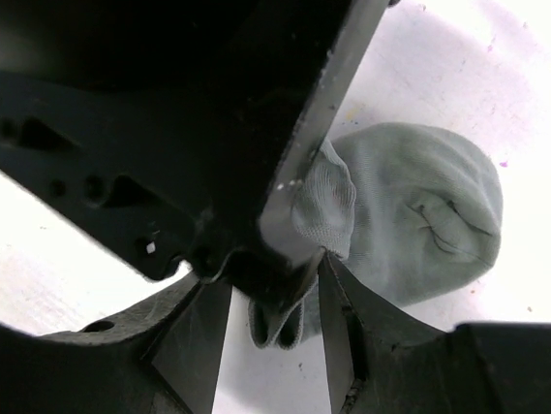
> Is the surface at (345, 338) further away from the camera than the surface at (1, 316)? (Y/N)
N
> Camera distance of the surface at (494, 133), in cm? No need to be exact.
approx. 17 centimetres
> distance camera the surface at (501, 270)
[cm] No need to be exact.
approx. 17 centimetres
